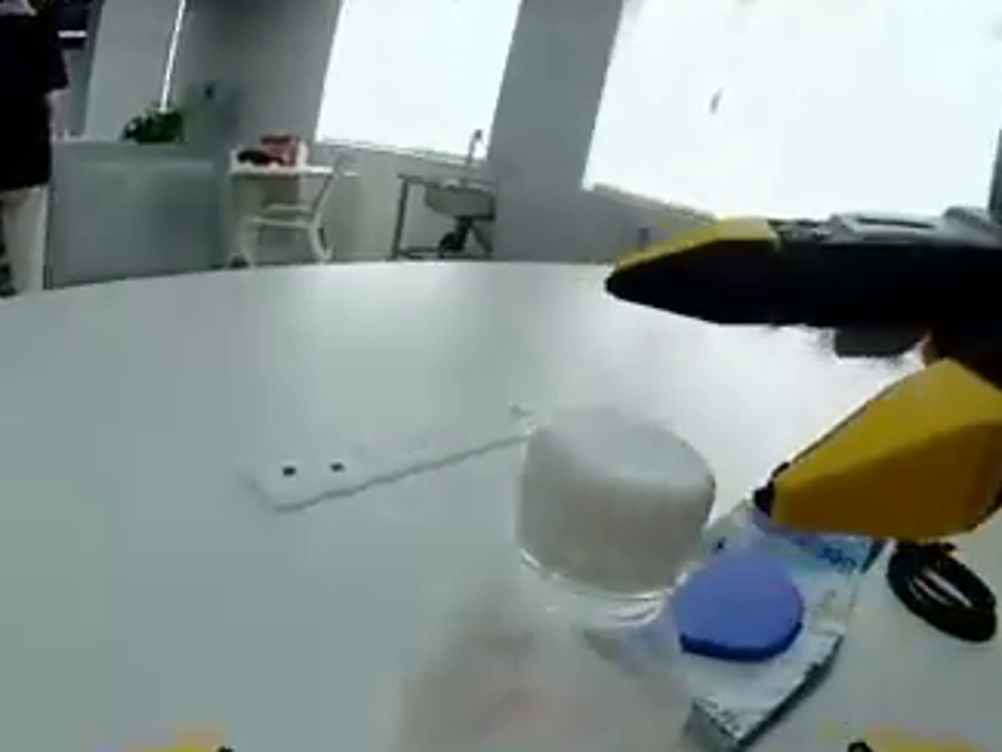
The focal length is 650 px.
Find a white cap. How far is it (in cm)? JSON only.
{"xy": [615, 488], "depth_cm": 9.6}
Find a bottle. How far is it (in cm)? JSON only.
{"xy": [544, 704], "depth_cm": 10.8}
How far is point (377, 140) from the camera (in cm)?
368.3
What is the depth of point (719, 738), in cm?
27.1
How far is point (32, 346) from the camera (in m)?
0.496
